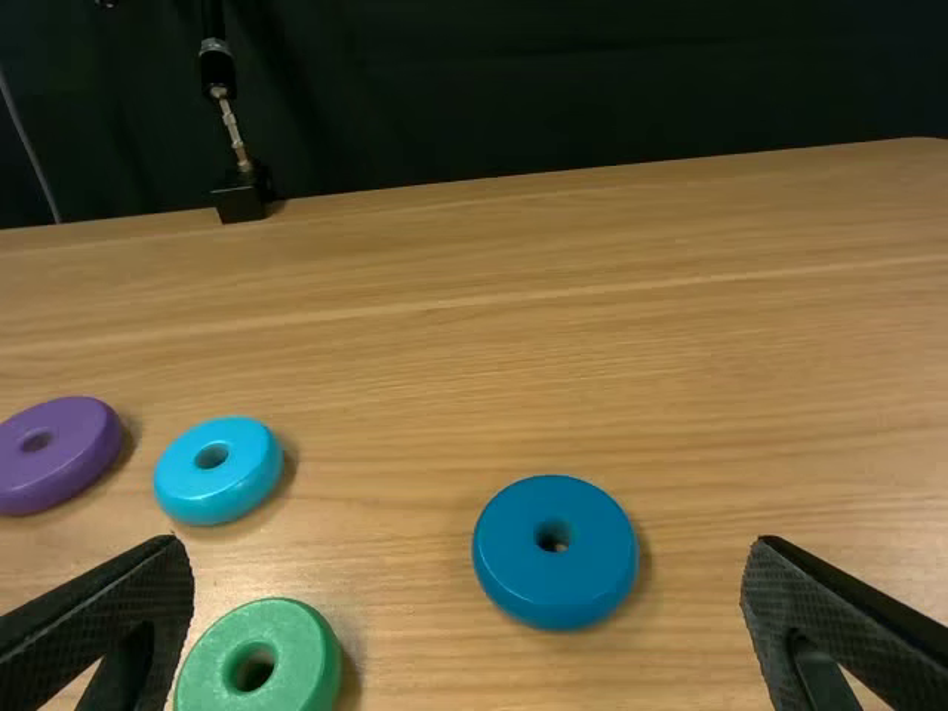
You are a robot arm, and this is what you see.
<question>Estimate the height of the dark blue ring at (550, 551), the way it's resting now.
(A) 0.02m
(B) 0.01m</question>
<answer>A</answer>
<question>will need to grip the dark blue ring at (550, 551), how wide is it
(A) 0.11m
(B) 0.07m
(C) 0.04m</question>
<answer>B</answer>
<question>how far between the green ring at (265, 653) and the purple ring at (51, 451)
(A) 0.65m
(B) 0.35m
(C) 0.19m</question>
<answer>C</answer>
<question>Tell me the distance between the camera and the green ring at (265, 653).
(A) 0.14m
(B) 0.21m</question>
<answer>B</answer>
